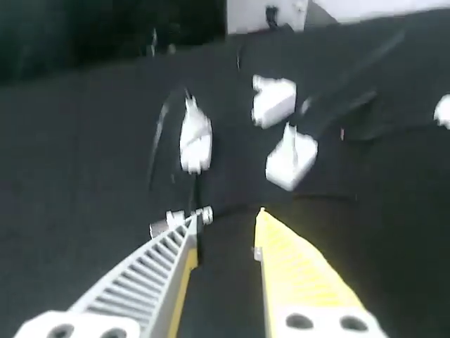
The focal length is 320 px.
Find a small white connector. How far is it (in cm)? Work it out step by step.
Pixel: (274, 103)
Edge pixels: (272, 124), (274, 79)
Size in pixels = sqrt((274 - 272)^2 + (124 - 79)^2) = 45 px
Actual size ≈ 4.8 cm
Distance = focal length * actual size / size in pixels = 320 * 4.8 / 45 = 34.1 cm
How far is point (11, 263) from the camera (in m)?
0.259
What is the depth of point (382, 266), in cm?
23.8
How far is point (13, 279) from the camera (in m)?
0.251
